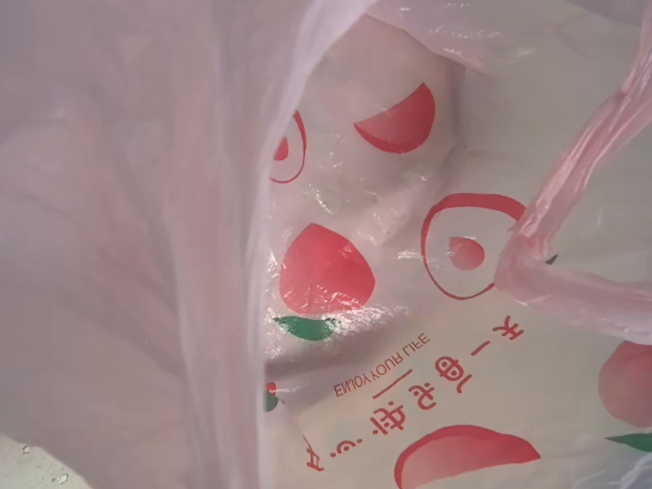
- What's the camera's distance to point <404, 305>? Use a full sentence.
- The picture puts point <404, 305> at a depth of 295 mm.
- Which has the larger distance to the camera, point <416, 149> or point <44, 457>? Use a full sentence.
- Depth comparison of point <416, 149> and point <44, 457>: the farther is point <416, 149>.
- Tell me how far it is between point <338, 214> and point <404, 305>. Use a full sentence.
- Point <338, 214> and point <404, 305> sit about 60 mm from each other.
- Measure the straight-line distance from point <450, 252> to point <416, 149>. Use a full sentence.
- The straight-line distance between point <450, 252> and point <416, 149> is 60 mm.
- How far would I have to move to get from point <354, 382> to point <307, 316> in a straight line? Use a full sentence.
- distance from point <354, 382> to point <307, 316> is roughly 42 mm
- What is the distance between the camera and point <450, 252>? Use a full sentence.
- In this image, the depth of point <450, 252> is roughly 295 mm.
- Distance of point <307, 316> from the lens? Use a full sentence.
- Point <307, 316> lies at roughly 288 mm from the camera.
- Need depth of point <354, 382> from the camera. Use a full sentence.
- The scene depth at point <354, 382> is 274 mm.
